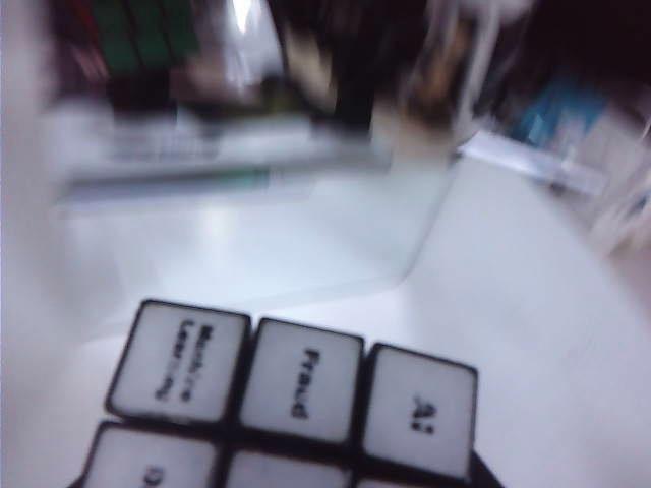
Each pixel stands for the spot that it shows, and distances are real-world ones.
The distance of pixel (155, 288) from pixel (231, 260) is about 50 mm.
Measured from the camera, pixel (155, 288) is 268 mm away.
Pixel (552, 309) sits deeper in the scene than pixel (231, 260), by 56 mm.
